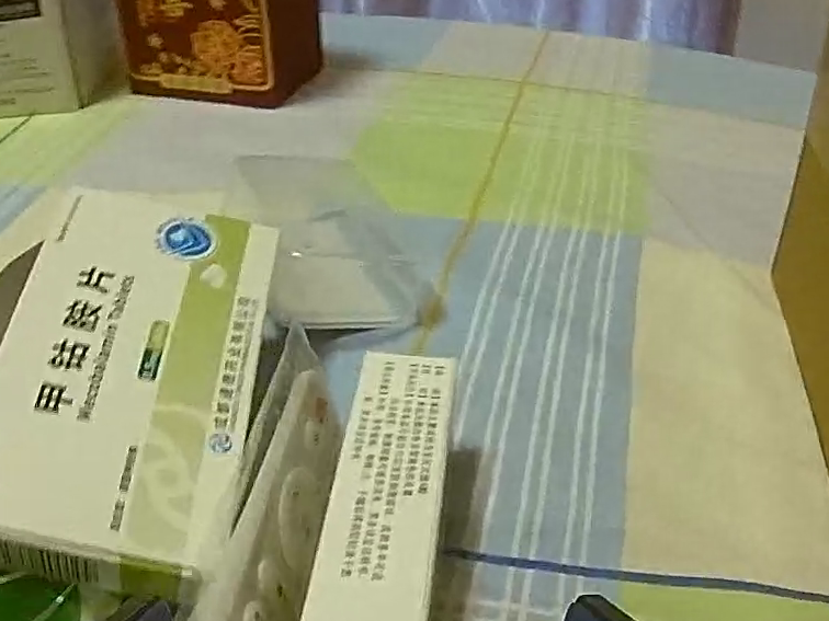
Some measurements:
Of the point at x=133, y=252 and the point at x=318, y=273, the point at x=318, y=273 is lower.
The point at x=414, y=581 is 38 millimetres above the table.
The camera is 188 millimetres above the table.
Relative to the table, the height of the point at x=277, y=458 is 32 millimetres.
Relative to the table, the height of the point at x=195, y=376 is 43 millimetres.
